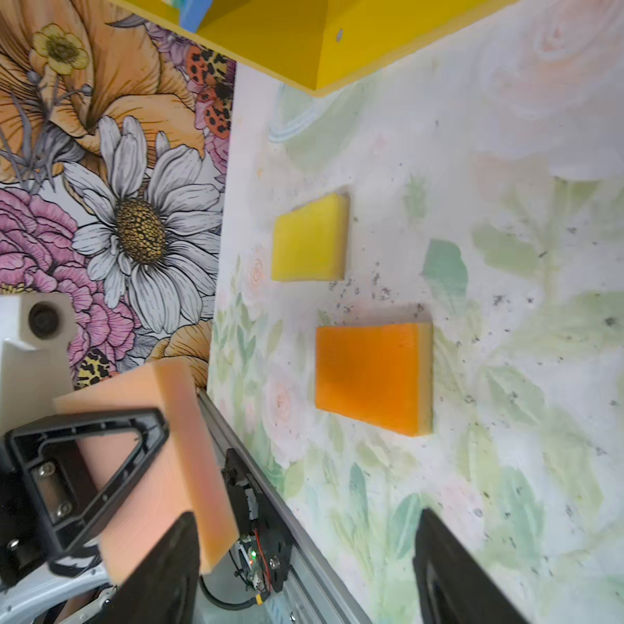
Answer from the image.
Is it false that the cream rectangular foam sponge near <182, 484> is closer to the camera than the orange sponge near <373, 362>? no
If the hand sits mid-frame, which side of it, right or left, has less room to spare because of the cream rectangular foam sponge near <182, 484>? left
If the camera panned left, would the cream rectangular foam sponge near <182, 484>'s distance from the centre of the view grow? no
If someone wrongly assumed the cream rectangular foam sponge near <182, 484> and the stray yellow sponge near <310, 230> were equally far from the camera, would they underestimate or overestimate how big the cream rectangular foam sponge near <182, 484> is compared with the stray yellow sponge near <310, 230>? overestimate
